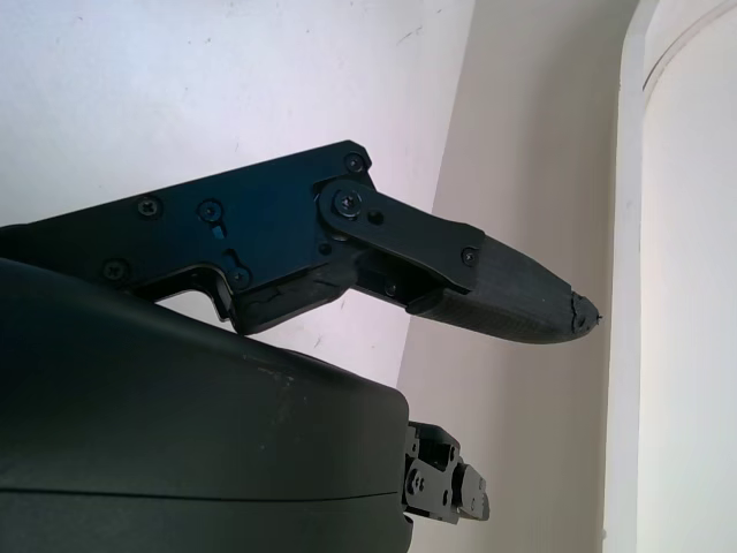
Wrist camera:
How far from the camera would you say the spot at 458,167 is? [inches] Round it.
It's 29 in away.
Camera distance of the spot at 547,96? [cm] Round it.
Roughly 76 cm.
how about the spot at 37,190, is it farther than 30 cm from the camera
No.
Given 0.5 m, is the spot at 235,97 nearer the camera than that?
Yes.
